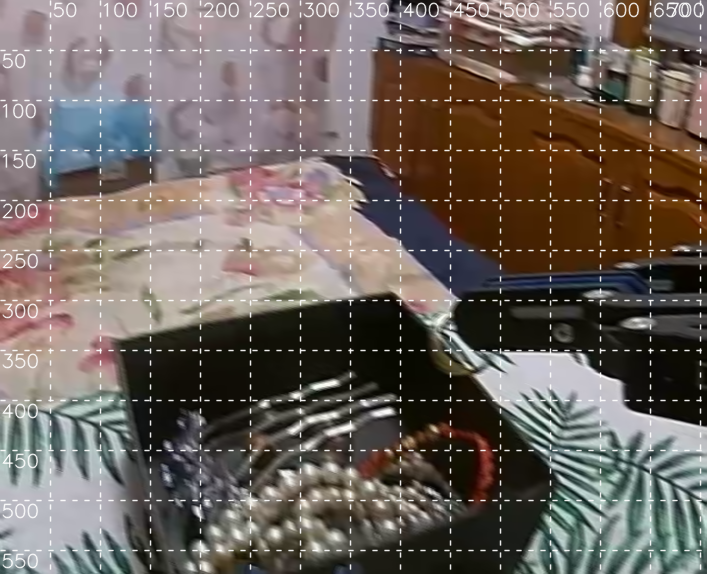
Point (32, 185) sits 6 feet from the camera.
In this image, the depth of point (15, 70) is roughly 5 feet.
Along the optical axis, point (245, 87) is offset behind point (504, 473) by 6 feet.
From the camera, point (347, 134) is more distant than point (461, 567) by 7 feet.
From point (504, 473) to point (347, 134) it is 7 feet.
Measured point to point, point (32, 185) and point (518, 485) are 6 feet apart.
